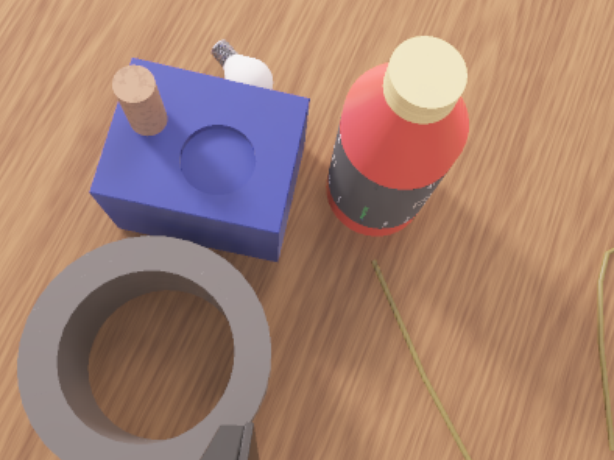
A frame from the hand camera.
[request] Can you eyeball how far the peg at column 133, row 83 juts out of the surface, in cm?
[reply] About 3 cm
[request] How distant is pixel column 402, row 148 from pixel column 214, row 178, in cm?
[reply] About 9 cm
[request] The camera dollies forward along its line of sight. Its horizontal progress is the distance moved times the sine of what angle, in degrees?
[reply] About 17 degrees
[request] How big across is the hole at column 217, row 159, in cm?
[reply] About 4 cm
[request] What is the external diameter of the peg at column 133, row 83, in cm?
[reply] About 2 cm
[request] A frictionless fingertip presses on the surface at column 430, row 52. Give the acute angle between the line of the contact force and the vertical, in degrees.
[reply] About 0 degrees
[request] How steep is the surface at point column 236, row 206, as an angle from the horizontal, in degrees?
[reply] About 0 degrees
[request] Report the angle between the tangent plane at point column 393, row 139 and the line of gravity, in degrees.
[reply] About 30 degrees
